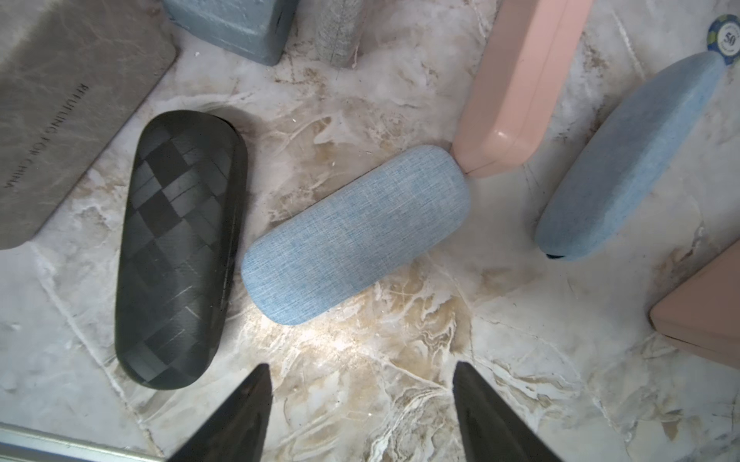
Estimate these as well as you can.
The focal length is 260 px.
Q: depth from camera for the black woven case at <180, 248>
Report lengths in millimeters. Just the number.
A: 149
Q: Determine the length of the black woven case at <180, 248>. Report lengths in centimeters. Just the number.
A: 15.9
